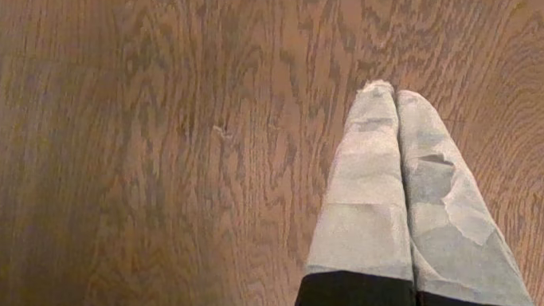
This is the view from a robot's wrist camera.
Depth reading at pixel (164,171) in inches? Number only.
24.2
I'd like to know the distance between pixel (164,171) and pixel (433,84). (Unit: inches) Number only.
12.9
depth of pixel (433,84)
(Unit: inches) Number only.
22.8
